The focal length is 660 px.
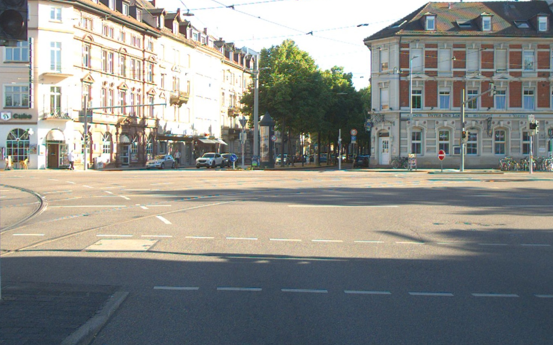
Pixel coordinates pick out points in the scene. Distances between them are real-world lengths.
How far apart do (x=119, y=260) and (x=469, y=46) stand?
5456 centimetres

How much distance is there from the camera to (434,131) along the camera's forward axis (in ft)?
191

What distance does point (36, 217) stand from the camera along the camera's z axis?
44.3ft

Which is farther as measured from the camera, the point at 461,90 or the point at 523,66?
the point at 523,66

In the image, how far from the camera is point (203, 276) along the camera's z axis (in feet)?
25.1

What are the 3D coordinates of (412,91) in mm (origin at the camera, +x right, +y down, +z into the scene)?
(12174, -6893, 58797)

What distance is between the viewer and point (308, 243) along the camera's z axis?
34.3ft

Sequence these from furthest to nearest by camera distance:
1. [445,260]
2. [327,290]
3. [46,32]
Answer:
1. [46,32]
2. [445,260]
3. [327,290]

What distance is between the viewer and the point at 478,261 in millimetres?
9173

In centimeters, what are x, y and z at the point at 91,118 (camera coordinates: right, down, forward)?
(-1637, -456, 5764)

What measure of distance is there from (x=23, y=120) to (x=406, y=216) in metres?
49.0

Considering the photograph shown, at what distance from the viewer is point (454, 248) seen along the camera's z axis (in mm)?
10198

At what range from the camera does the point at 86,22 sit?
60689mm

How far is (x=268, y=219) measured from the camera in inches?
531

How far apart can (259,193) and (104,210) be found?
654cm

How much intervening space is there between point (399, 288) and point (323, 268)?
4.19 feet

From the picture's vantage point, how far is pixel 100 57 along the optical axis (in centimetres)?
6294

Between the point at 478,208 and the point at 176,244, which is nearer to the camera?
the point at 176,244

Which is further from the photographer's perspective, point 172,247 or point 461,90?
point 461,90

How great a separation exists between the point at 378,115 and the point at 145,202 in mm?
44468

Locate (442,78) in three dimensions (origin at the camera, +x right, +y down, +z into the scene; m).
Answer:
(14.64, -7.94, 57.78)

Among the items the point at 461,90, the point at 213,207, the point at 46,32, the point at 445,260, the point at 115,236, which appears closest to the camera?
the point at 445,260

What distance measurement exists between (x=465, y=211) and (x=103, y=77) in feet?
176
